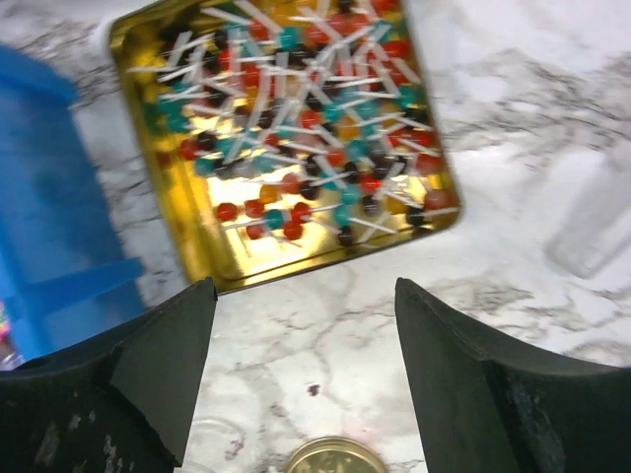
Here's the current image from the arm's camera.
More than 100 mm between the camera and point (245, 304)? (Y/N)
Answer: Y
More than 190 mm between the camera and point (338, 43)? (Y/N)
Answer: Y
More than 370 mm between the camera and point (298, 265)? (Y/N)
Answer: N
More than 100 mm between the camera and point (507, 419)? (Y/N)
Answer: N
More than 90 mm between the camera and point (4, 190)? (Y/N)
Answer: Y
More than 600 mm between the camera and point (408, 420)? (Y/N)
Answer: N
